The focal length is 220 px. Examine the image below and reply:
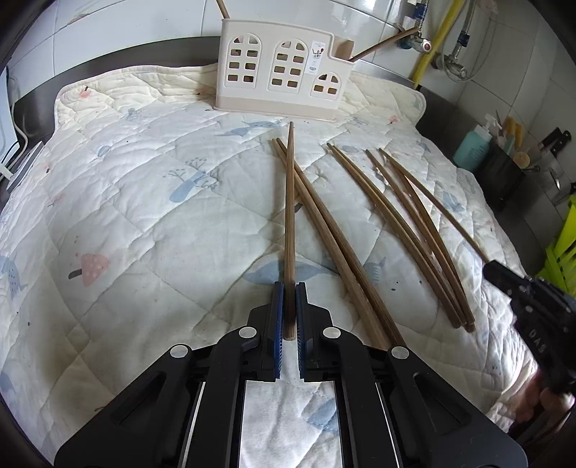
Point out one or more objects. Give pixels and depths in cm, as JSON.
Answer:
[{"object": "quilt", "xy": [126, 216], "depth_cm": 13.6}, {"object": "holder", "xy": [281, 68], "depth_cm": 23.8}]

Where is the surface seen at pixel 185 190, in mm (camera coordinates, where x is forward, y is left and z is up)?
(164, 85, 34)

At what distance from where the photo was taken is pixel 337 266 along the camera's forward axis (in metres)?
0.15

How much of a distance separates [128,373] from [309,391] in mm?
99

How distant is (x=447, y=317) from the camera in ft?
0.45

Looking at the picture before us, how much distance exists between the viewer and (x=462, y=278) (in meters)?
0.16

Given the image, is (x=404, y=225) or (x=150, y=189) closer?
(x=150, y=189)

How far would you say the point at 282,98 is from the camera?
0.901 ft

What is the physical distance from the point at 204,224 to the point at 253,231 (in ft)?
0.12

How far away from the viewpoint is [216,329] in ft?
0.35

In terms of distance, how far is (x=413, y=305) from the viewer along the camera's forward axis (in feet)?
0.46

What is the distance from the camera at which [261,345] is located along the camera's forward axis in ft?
0.25

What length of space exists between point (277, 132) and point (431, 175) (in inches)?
9.27

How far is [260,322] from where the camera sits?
0.295 feet

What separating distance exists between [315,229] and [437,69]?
0.55 meters

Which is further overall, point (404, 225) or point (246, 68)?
point (246, 68)

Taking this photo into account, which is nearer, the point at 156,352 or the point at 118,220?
the point at 156,352

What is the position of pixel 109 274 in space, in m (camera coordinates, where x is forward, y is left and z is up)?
(0.106, 0.117, -0.027)
